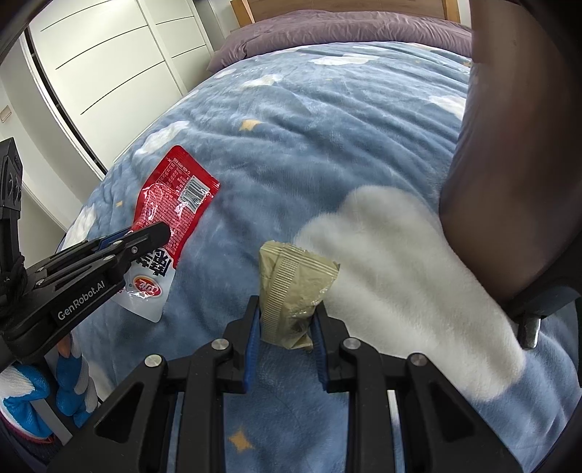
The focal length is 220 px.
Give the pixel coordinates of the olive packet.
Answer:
(293, 291)

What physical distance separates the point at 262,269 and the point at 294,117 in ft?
0.682

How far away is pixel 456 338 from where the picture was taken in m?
0.086

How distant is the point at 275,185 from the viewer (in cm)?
18.0

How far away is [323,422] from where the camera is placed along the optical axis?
0.086 meters

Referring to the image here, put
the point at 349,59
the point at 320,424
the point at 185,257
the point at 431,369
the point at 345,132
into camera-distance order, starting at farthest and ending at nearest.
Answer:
the point at 349,59, the point at 345,132, the point at 185,257, the point at 320,424, the point at 431,369

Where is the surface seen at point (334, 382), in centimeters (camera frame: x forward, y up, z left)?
(6.4, -4.7, -1.7)

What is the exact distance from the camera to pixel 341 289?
0.123m

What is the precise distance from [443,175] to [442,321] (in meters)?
0.126

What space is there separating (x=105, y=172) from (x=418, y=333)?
1.129 meters

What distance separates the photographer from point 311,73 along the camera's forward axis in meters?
0.360

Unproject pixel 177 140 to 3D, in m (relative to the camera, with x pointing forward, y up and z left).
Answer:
(0.319, 0.175, 0.181)

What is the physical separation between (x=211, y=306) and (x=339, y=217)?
10.4 cm

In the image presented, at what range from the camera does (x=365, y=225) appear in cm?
13.9

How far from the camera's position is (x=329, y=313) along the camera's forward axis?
0.388 ft

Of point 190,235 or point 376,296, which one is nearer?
point 376,296

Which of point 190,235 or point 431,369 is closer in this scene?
point 431,369

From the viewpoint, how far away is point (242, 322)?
0.094 m
